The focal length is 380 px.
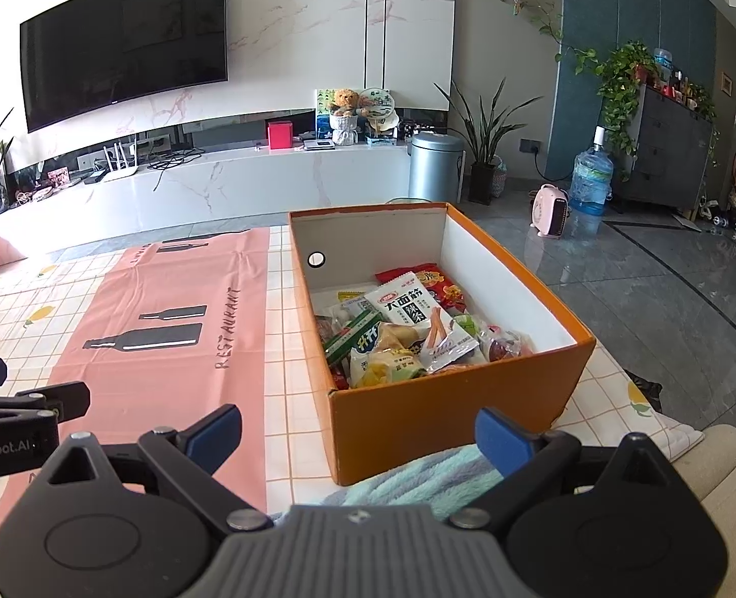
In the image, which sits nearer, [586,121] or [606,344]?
[606,344]

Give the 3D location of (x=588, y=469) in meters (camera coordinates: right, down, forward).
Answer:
(0.055, 0.041, 0.076)

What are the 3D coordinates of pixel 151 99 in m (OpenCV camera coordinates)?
(-1.098, -1.047, 1.528)

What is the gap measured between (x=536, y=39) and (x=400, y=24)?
87.8cm

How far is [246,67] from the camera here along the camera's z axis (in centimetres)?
157.9

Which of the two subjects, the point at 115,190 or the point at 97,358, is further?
the point at 115,190

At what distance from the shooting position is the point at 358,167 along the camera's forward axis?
1.79 meters

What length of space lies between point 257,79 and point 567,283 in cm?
172.5

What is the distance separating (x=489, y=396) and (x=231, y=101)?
6.386 ft

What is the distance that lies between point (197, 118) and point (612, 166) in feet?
7.92

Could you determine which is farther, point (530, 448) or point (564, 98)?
point (564, 98)

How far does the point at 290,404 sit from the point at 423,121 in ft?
6.52

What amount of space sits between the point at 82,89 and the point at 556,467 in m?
2.22

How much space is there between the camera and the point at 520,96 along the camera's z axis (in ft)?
6.45

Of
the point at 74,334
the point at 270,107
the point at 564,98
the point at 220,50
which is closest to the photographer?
the point at 74,334

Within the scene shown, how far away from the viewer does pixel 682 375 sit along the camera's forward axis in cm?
94.0

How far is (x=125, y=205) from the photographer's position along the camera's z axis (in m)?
1.56

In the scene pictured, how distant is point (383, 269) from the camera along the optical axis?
0.52 m

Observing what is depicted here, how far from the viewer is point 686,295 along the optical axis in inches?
53.74

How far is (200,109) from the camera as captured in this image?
164.7cm

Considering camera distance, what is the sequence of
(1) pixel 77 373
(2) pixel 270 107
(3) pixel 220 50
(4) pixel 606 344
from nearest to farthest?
(1) pixel 77 373
(4) pixel 606 344
(3) pixel 220 50
(2) pixel 270 107

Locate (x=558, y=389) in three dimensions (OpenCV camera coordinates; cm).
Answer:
(15.6, 7.2, 27.8)

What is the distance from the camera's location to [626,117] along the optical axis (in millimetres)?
1899
